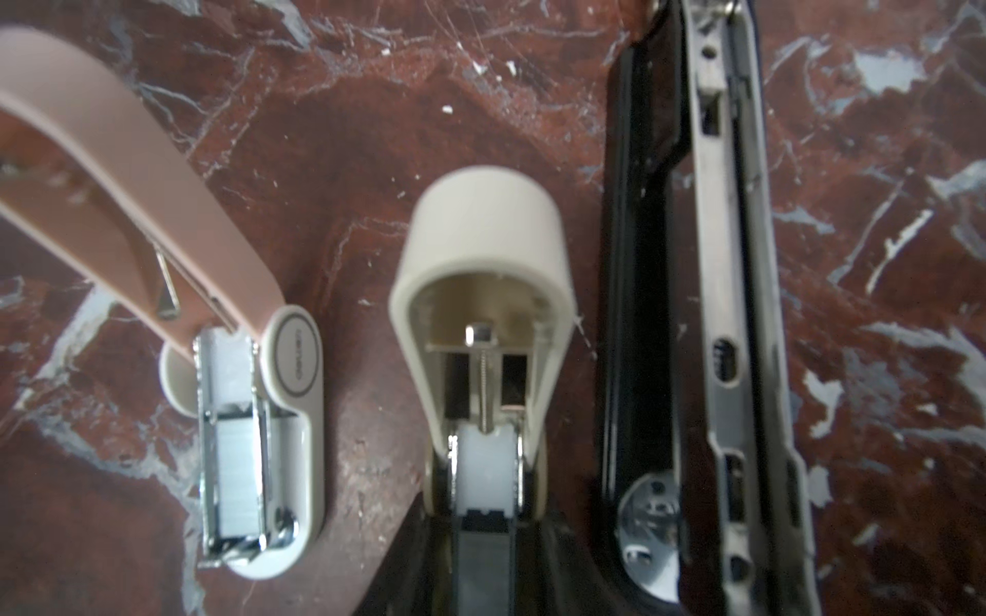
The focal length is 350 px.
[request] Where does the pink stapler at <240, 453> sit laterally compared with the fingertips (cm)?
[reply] left by 5.9 centimetres
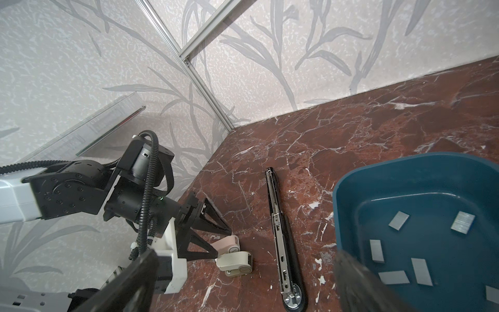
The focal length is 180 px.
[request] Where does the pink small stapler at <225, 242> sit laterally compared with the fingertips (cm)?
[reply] left by 3.3 centimetres
